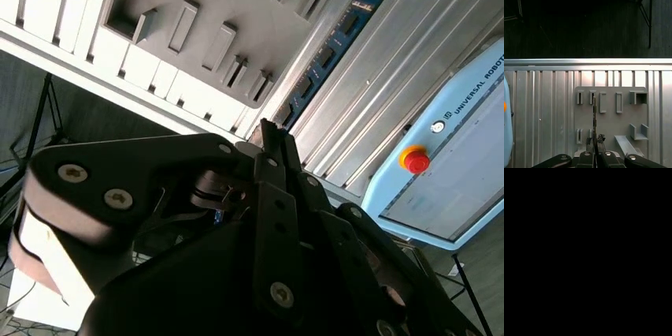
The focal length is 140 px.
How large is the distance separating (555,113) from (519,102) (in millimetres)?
115

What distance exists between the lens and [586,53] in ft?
4.144

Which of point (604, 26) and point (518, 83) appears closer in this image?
point (518, 83)

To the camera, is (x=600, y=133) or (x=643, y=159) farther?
(x=600, y=133)

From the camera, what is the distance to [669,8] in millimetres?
1292

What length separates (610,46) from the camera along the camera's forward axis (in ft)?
4.139

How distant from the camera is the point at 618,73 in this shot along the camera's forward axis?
0.415m

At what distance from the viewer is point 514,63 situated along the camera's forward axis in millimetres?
417

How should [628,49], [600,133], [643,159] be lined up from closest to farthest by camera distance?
[643,159] → [600,133] → [628,49]

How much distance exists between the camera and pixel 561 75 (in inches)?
16.40

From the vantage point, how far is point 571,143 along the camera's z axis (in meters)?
0.405

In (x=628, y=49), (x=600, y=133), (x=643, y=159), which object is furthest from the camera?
(x=628, y=49)

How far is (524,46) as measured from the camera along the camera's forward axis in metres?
1.280

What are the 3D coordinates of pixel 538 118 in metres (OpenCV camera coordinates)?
(-0.147, 0.102, 0.411)

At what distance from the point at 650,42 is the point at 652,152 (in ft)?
3.543

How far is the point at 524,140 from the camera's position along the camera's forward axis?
40.9 centimetres

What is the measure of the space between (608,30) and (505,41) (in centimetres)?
96.4

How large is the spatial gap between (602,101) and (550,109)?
0.158 m

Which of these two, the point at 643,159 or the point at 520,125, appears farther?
the point at 520,125

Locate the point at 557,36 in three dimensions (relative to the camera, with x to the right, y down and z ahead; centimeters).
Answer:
(-28.3, -43.7, 127.8)

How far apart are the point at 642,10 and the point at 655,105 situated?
1.088 meters

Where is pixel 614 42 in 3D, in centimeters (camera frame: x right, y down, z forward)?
(24.2, -37.5, 126.3)

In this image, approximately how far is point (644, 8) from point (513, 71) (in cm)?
124.3
